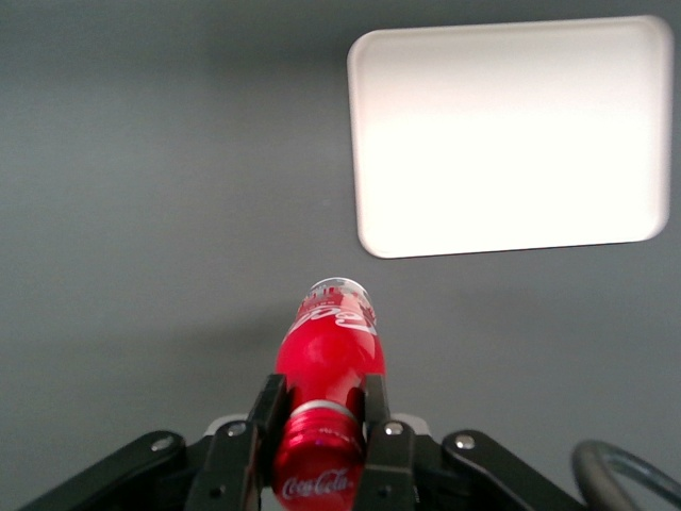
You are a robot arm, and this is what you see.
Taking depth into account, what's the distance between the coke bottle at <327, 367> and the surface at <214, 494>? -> Approximately 7.8 centimetres
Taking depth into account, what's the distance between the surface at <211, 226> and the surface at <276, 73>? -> Approximately 19.7 centimetres
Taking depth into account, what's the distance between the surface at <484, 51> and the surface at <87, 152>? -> Approximately 49.0 centimetres
